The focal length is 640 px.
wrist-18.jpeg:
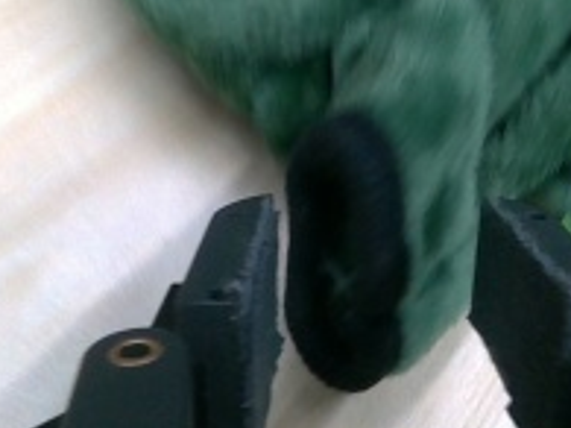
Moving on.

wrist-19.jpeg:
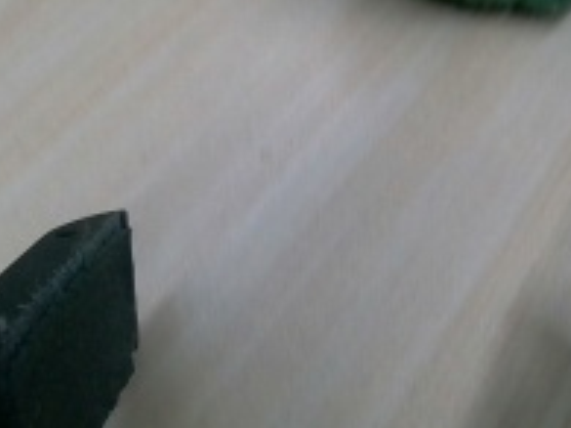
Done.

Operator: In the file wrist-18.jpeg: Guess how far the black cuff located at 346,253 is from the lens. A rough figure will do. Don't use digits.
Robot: ten centimetres
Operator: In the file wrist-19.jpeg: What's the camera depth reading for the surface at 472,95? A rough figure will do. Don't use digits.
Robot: thirteen centimetres
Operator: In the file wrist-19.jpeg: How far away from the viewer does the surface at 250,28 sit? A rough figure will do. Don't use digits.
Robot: fourteen centimetres
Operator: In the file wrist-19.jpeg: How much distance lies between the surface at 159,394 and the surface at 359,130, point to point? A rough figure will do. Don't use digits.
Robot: six centimetres
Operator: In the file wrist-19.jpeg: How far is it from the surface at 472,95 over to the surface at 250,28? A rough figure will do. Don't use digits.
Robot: five centimetres
